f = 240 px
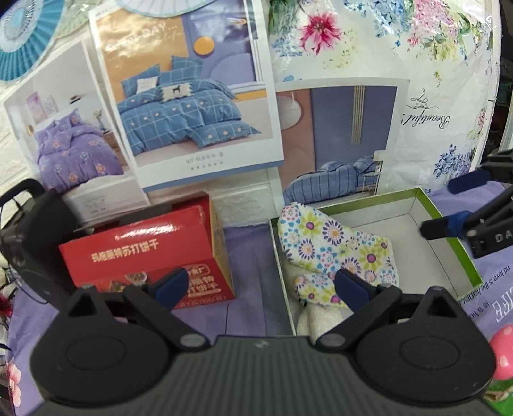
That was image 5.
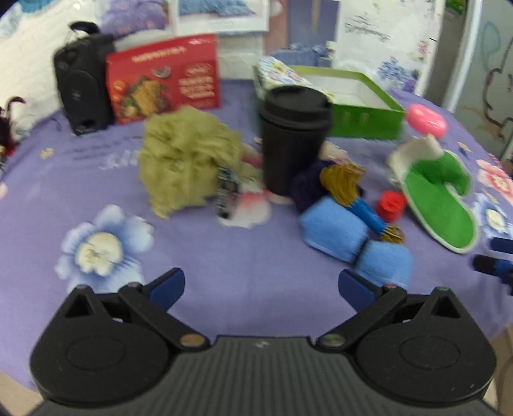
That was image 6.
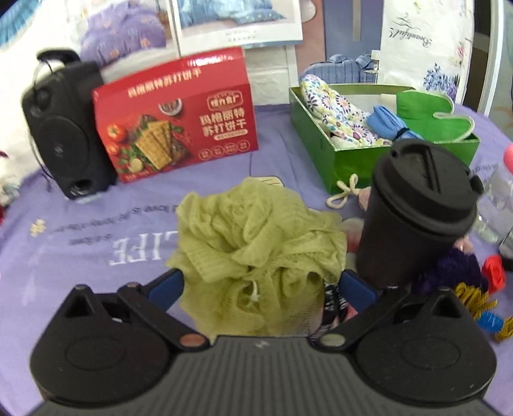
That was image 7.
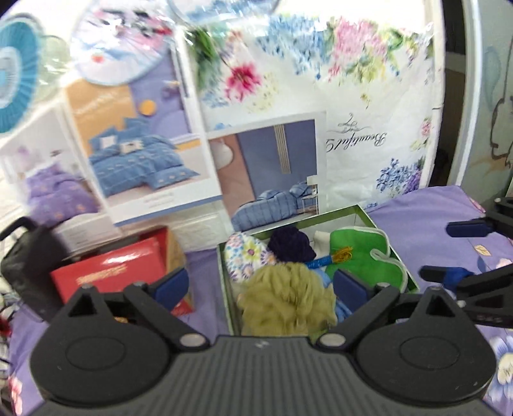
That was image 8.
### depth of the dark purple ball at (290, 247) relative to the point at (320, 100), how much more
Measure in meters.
Close to 0.06 meters.

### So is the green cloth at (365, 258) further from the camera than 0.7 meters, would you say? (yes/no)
No

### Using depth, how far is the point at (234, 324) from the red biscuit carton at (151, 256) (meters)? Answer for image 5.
Best guess: 0.15 meters.

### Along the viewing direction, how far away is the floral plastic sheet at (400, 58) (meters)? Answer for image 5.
It's roughly 0.24 meters from the lens.

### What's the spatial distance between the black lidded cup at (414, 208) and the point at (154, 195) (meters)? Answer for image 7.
I'd say 0.30 meters.

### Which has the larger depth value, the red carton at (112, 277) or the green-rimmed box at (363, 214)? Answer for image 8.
the green-rimmed box

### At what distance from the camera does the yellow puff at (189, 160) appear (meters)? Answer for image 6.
The depth is 0.23 meters.

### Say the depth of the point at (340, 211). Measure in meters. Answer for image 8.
Its depth is about 0.43 meters.

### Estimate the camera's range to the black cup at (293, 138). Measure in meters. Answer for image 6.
0.23 meters.

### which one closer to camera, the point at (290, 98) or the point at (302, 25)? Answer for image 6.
That would be the point at (290, 98).

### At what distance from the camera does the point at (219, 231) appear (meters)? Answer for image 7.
Somewhere near 0.14 meters.

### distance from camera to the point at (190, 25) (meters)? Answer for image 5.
0.20 meters from the camera.

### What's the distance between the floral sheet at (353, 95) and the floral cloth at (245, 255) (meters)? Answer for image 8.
I get 0.32 meters.

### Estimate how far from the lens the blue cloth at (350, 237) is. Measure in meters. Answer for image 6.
Depth: 0.21 meters.

